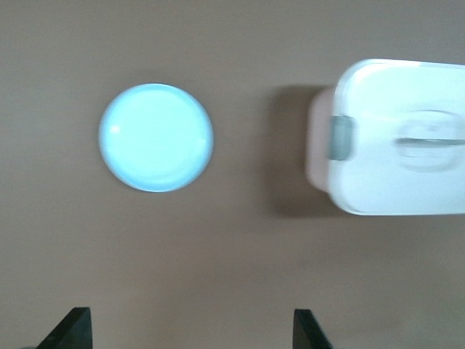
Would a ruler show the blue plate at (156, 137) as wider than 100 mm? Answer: yep
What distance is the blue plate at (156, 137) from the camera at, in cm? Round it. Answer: around 61 cm
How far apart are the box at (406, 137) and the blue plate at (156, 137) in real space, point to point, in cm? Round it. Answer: around 41 cm
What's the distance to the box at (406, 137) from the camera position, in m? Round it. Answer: around 0.53 m
